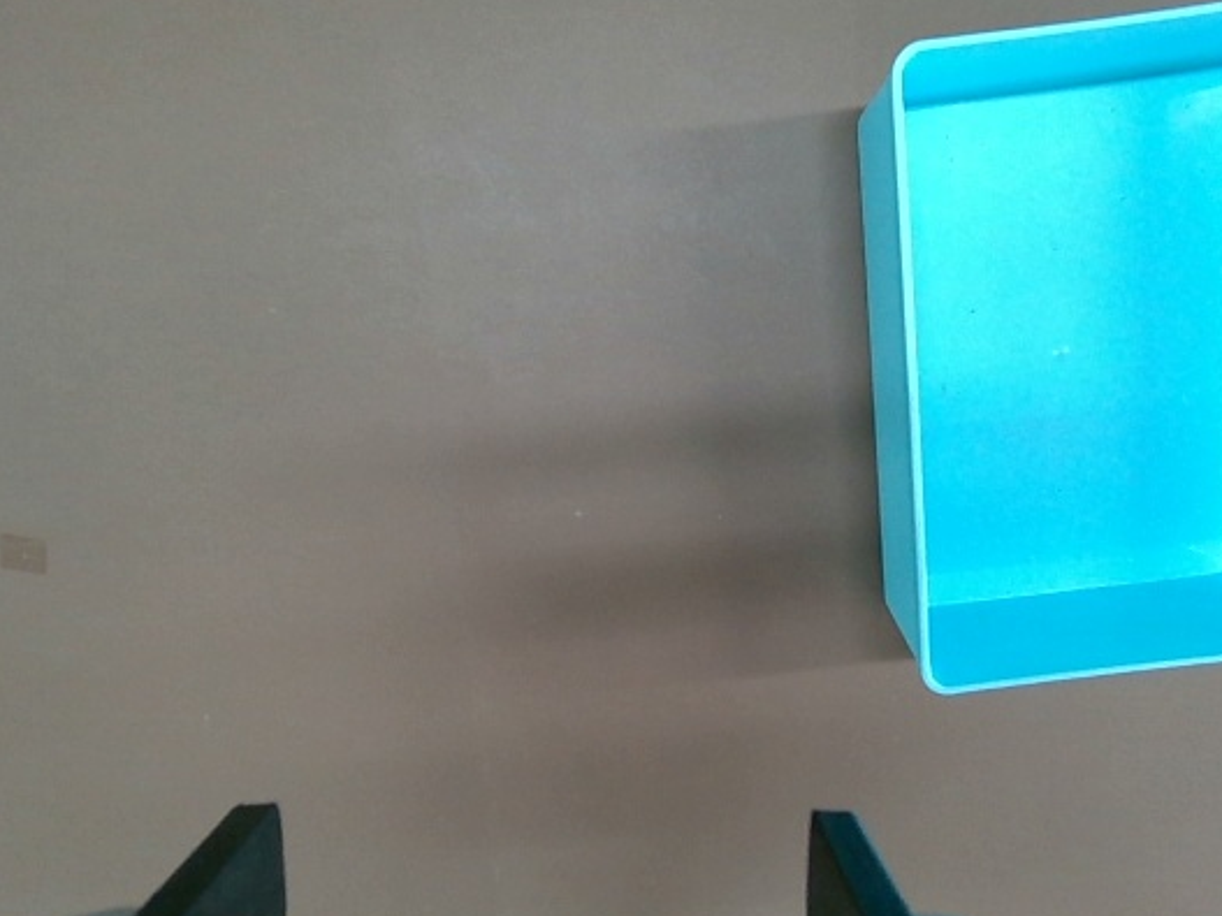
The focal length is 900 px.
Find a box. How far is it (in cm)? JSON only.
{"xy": [1109, 200], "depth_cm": 51.1}
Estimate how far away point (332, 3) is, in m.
0.492
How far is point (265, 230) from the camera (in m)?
0.518
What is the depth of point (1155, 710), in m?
0.580
